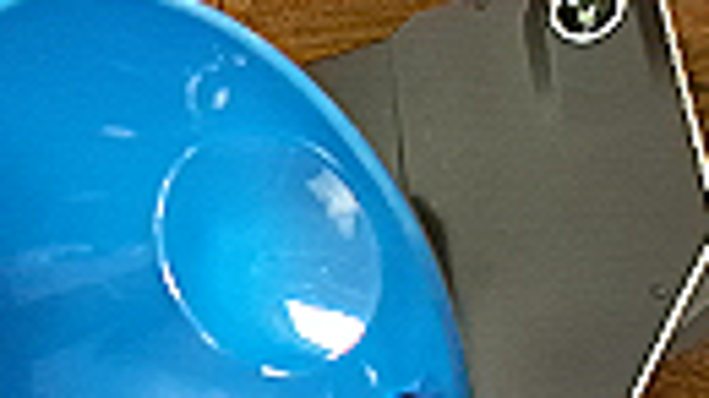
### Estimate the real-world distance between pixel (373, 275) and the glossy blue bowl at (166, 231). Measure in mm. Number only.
78

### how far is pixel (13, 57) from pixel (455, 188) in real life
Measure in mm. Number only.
362

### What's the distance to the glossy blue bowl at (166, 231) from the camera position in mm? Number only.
173

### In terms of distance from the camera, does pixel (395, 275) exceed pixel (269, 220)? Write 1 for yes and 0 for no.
0

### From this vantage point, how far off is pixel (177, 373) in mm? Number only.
172

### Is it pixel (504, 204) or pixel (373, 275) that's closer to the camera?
pixel (373, 275)

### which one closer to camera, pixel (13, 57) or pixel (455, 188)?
pixel (13, 57)

